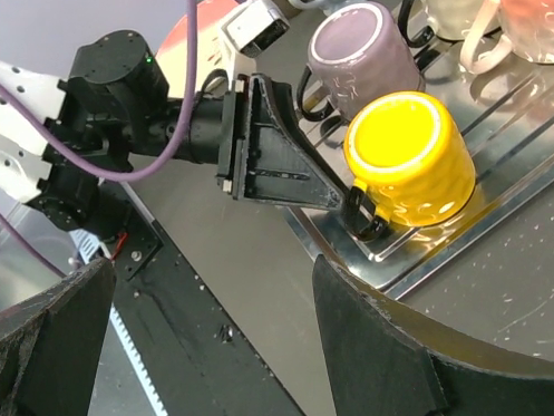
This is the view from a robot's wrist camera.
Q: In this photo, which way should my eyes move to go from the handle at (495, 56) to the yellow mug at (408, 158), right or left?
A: left
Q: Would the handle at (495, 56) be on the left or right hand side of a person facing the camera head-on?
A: left
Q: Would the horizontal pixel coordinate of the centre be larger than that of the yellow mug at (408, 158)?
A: no
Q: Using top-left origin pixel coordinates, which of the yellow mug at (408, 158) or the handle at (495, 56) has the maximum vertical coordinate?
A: the yellow mug
